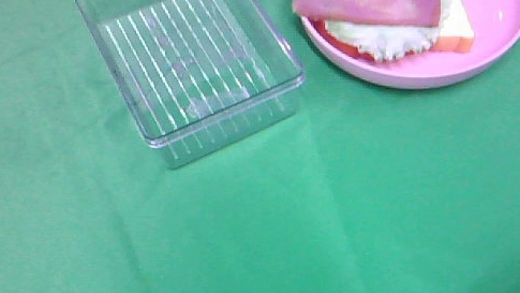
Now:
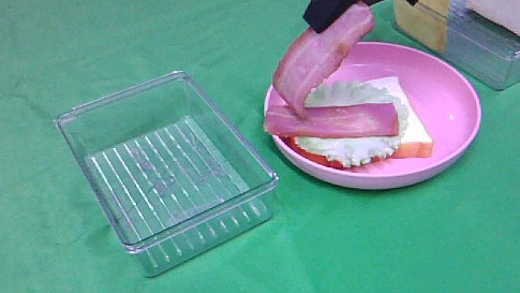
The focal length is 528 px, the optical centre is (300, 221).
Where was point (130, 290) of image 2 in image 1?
[151, 180]
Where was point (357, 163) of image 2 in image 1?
[390, 57]
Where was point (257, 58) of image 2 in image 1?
out of view
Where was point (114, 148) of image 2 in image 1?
[128, 16]
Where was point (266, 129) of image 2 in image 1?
[294, 9]
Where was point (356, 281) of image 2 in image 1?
[376, 188]
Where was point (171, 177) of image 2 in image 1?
[190, 57]
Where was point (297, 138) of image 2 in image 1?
[327, 23]
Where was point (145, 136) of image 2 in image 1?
[161, 3]
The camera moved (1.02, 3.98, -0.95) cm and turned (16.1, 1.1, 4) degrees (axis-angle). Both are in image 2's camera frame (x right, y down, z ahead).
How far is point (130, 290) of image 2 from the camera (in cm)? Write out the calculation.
In image 1: (151, 180)
Lens distortion: small
Without the rotation = (151, 180) rotated by (-16.1, -1.1, -4) degrees = (139, 341)
Parallax in y = 341 - 290 = 51 px
Pixels from centre = 341 - 221 = 120 px
Depth = (focal length × move down - pixels from centre × move ahead) / parallax = (528 × 3.98 - 120 × (-0.95)) / 51 = (2101.44 - (-114)) / 51 = 2215.44 / 51 = 43.4 cm
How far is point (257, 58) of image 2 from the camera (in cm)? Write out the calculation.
In image 1: out of view, so can't triangulate
Estimated depth ≈ 63.4 cm
